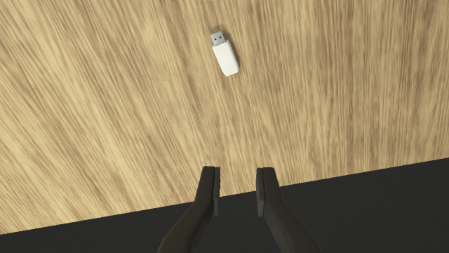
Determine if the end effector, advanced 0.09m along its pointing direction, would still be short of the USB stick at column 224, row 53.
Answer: yes
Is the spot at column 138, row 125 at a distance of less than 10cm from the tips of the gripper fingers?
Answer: no
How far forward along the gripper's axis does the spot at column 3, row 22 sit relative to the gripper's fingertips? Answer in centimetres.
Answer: 19.1
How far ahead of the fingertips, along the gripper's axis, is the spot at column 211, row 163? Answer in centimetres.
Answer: 19.6
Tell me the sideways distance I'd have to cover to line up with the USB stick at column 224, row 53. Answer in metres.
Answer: 0.012 left
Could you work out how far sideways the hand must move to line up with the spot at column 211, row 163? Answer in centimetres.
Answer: 2.9 left
